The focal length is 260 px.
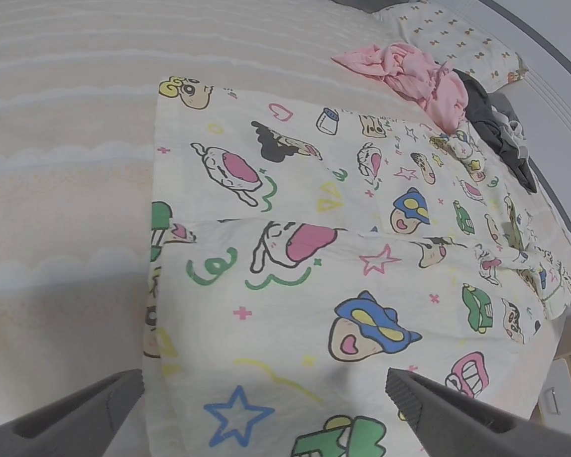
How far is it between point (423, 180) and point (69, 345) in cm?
32.7

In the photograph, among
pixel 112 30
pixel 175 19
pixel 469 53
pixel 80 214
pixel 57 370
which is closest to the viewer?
pixel 57 370

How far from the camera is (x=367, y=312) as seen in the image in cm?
13.3

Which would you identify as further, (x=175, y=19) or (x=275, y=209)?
(x=175, y=19)

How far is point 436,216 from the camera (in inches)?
9.55

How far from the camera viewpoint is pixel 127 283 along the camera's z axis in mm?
108

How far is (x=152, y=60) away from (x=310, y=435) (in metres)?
0.320

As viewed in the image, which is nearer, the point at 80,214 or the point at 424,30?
the point at 80,214

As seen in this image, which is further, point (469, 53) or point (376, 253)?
point (469, 53)

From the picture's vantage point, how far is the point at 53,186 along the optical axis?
0.114m

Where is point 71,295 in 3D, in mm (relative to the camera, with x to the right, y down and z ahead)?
(-99, 30, 94)

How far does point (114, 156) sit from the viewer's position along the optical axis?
14.1cm

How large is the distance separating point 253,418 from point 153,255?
0.089 metres

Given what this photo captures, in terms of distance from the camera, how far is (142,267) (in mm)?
115

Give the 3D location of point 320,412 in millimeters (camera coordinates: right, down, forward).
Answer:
(17, 79, 96)

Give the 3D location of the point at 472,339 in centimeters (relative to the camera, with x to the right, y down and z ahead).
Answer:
(13.6, 7.6, 15.3)

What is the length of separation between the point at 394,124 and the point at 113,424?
14.99 inches

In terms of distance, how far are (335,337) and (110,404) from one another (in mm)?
98

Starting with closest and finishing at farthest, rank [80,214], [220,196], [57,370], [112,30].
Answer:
1. [57,370]
2. [80,214]
3. [220,196]
4. [112,30]

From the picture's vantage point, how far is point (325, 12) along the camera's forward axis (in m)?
0.707

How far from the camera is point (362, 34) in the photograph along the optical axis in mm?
682

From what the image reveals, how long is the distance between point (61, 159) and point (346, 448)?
224 millimetres

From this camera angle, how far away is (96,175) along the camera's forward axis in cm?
12.9
